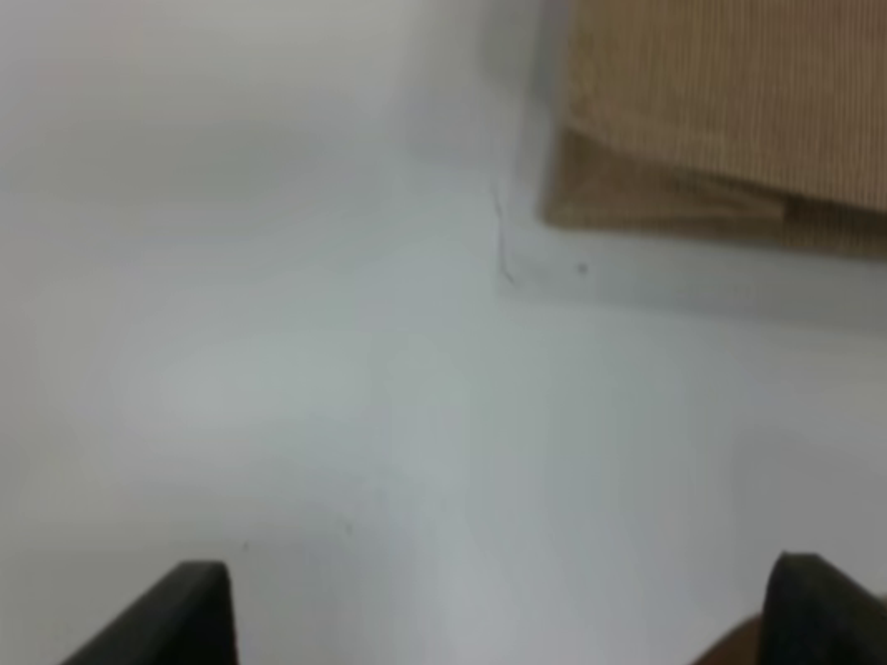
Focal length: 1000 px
Prompt: How far is the bag located at (761,115) from the fingertips, broken down into sideways, up-down and forward-back?
Response: Head 8.9 cm right, 2.9 cm up and 22.6 cm forward.

